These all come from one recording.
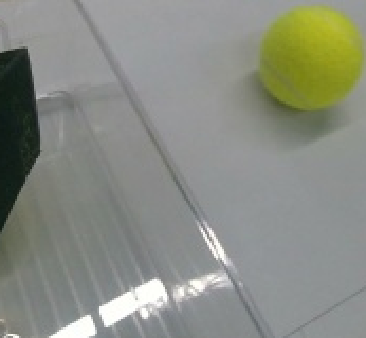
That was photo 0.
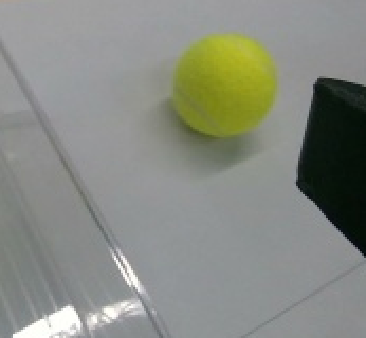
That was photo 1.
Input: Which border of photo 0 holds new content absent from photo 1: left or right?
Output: left
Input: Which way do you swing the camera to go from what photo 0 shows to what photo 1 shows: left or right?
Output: right
